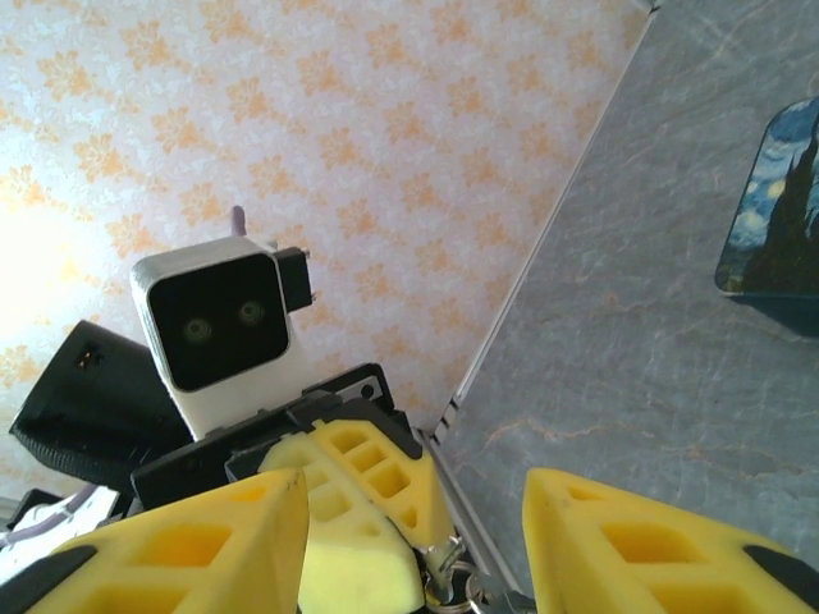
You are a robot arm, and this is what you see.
Horizontally, the blue swirl-painted tin near (773, 212) is offset from the gripper to the right.
The gripper's remaining advance to be level with the blue swirl-painted tin near (773, 212) is 8 inches.
